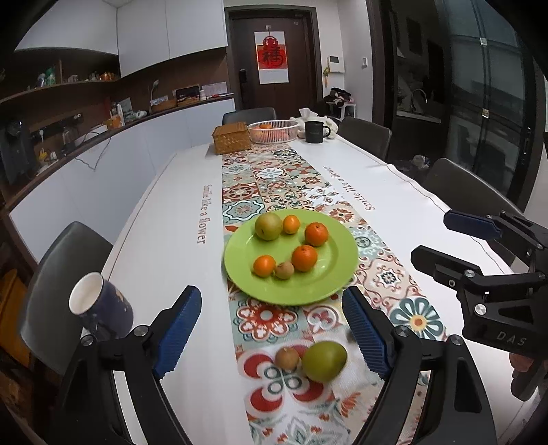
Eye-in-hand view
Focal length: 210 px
[request] The wicker box at (231, 139) vs the small brown fruit at (287, 358): how much deeper into the scene is the first?
[reply] 61.9 centimeters.
[request] Tell me the distance from the viewpoint to the dark blue mug at (103, 308).
[reply] 20.1 centimeters.
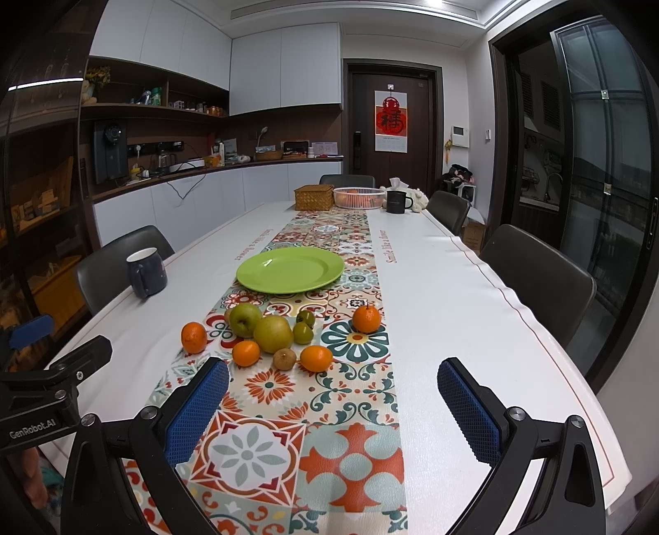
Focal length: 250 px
[request] The surface at (496, 264) vs the pear at (273, 334): how much deeper into the scene is the first?
[reply] 24.2 centimeters.
[request] Tell me the distance from the viewpoint to the patterned runner at (354, 453).
[reply] 19.1 centimeters.
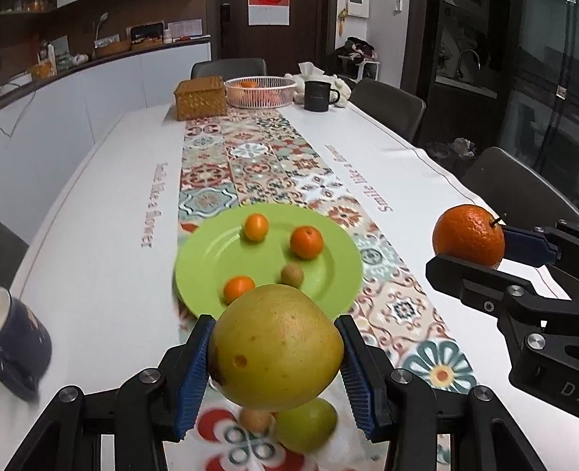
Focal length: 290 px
[request] The wicker box at (200, 98) vs the large yellow pear at (275, 346): how much deeper into the scene is the first?
[reply] 68.3 centimeters.
[request] Tell me the distance from the viewpoint to the green plate at (325, 279).
[reply] 33.1 centimeters.
